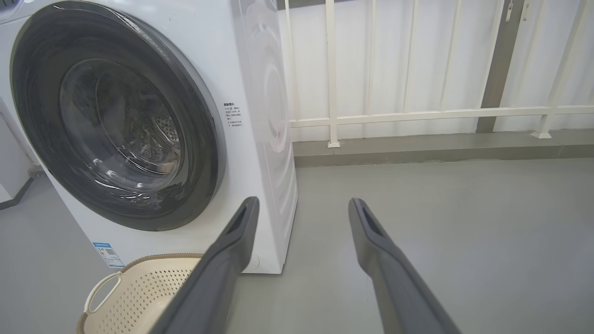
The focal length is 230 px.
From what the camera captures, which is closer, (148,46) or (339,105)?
(148,46)

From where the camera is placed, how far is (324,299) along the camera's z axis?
0.557m

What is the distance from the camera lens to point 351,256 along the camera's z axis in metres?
0.677

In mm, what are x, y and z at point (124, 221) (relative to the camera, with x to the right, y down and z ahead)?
(-413, 133, 541)

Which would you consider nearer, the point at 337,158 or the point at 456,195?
the point at 456,195

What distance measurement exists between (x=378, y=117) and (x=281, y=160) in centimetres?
76.8

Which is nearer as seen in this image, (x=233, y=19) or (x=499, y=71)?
(x=233, y=19)

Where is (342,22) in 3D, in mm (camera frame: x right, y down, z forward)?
(223, -690, 1088)

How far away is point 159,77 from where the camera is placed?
1.293 feet

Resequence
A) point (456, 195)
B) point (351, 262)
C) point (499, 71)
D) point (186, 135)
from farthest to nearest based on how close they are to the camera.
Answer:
point (499, 71)
point (456, 195)
point (351, 262)
point (186, 135)

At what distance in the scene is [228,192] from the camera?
1.682 ft

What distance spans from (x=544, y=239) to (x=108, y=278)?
46.04 inches

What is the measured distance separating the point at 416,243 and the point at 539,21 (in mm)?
1085

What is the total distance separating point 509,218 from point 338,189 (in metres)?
0.603

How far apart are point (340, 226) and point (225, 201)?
0.447 metres

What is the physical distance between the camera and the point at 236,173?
48.9 centimetres

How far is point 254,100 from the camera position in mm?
452

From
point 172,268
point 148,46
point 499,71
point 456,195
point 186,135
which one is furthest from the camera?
point 499,71

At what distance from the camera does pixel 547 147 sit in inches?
40.55

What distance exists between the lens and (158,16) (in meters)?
0.372

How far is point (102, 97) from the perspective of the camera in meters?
0.543

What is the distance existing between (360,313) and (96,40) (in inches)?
29.77

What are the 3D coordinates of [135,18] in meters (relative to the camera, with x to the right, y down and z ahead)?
(-0.275, -0.254, 0.377)
